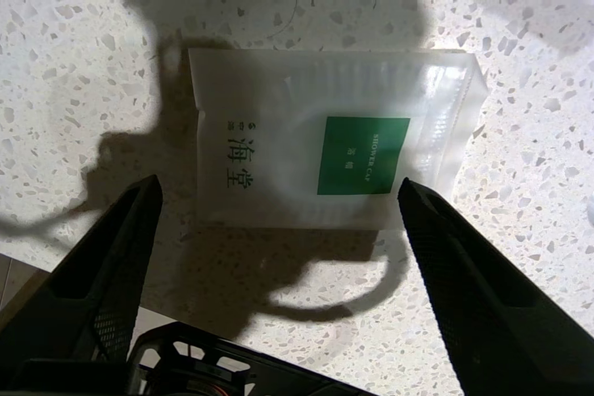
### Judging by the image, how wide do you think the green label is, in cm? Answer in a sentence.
The width across the green label works out to 2.8 cm.

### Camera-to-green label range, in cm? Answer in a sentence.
The image puts the green label at a depth of 13.2 cm.

